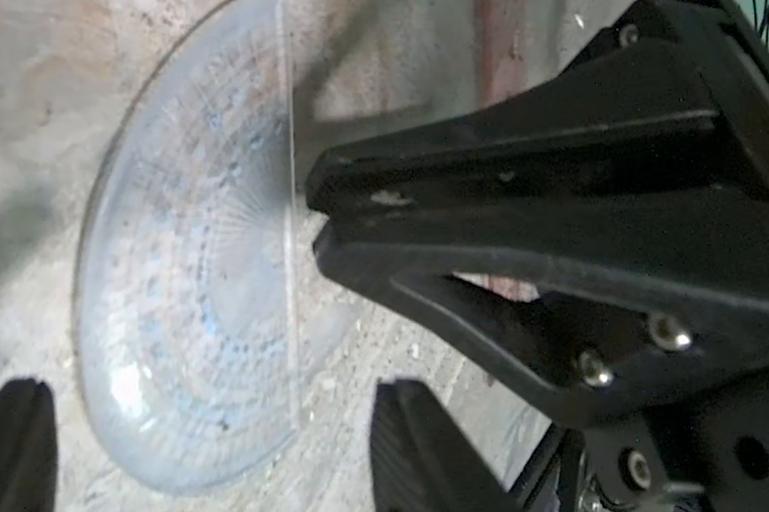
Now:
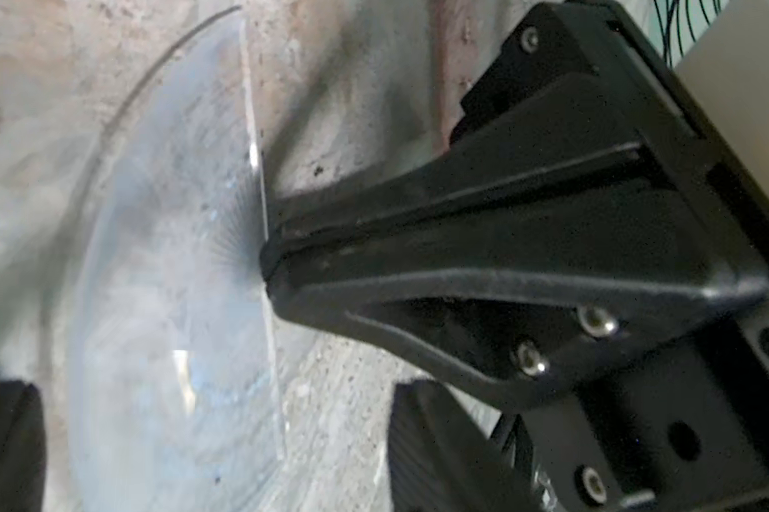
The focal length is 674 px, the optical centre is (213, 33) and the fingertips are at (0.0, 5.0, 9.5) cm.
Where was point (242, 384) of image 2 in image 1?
[260, 344]
